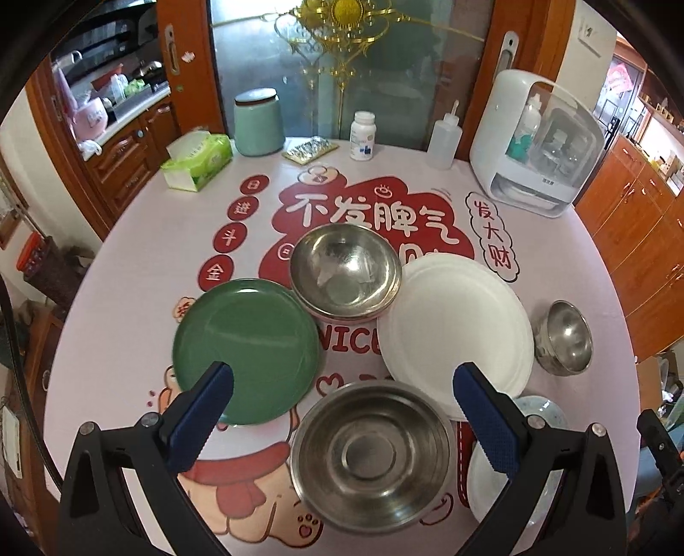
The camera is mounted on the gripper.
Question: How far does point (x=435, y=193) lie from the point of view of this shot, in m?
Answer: 0.461 m

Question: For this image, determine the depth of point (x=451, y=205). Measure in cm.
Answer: 44.6 cm

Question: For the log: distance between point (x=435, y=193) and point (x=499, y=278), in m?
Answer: 0.214 m

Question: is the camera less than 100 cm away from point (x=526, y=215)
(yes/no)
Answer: yes

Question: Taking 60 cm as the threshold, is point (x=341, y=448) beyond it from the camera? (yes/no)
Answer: no

